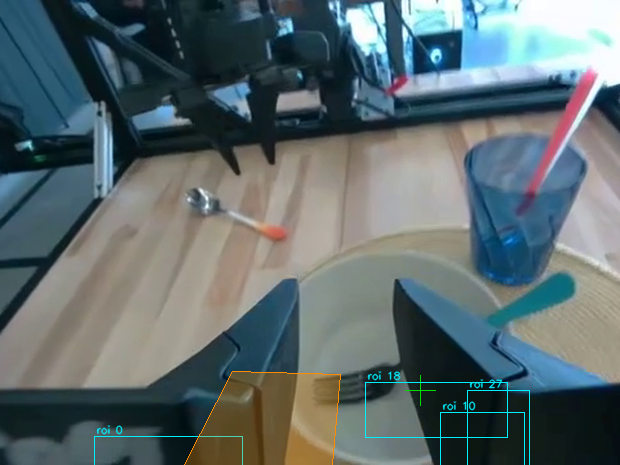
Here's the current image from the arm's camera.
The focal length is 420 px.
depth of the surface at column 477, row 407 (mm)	66
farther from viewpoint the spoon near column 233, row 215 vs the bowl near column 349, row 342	spoon
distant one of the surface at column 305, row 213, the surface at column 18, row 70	surface at column 18, row 70
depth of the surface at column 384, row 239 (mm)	457
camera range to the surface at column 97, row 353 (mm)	415
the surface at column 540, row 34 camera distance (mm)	2844
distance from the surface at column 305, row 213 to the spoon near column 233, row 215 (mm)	95
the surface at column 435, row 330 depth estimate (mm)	80
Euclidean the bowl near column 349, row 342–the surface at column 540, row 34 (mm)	3272
